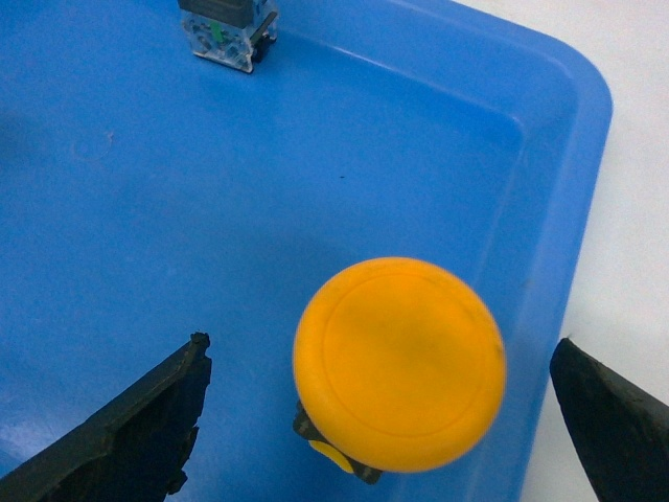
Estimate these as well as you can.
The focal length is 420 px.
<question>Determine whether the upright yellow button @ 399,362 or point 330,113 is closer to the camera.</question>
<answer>the upright yellow button @ 399,362</answer>
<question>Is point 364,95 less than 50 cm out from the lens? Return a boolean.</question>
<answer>true</answer>
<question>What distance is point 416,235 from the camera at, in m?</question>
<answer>~0.170 m</answer>
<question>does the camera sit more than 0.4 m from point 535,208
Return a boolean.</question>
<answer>false</answer>
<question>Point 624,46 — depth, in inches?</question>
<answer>~9.1 in</answer>
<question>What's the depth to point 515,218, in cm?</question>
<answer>~16.3 cm</answer>
